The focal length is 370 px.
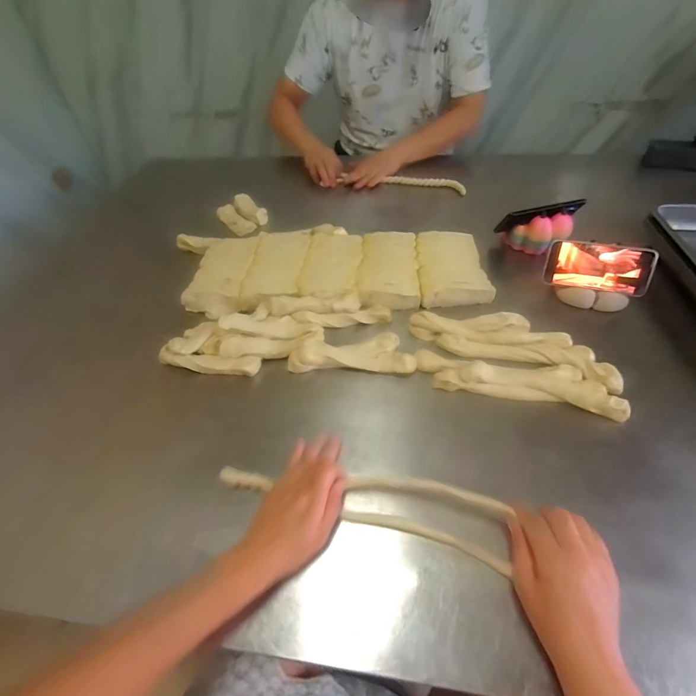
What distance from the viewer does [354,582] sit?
0.39 metres

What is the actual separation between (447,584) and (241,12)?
179.7 centimetres

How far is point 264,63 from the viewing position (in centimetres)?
143.6

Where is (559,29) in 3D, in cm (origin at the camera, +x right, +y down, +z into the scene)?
(71.6, -107.7, 126.1)

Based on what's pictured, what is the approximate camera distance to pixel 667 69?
51.11 inches

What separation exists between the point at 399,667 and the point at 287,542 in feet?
0.50

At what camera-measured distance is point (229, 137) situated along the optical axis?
1.68m

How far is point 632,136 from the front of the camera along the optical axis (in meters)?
1.44

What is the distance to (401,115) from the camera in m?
1.11

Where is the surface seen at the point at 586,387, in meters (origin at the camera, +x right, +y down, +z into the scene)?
(0.315, 0.052, 0.493)

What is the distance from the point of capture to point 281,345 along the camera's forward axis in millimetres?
578

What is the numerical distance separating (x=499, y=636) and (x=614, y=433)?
0.955ft

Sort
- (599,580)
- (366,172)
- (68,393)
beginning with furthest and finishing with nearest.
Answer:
1. (366,172)
2. (68,393)
3. (599,580)

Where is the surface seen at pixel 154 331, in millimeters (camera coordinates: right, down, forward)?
(-532, -45, 1024)

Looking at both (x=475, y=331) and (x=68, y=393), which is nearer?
(x=475, y=331)

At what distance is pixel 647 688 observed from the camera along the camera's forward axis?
0.32 meters

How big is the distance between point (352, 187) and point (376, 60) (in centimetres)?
40.3

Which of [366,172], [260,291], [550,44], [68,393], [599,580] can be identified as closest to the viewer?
[599,580]

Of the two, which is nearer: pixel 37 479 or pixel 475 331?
pixel 475 331

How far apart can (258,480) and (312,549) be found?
0.366 feet

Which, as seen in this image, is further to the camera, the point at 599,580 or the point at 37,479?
the point at 37,479

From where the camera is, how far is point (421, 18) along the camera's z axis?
972 millimetres

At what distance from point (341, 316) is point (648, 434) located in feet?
1.50
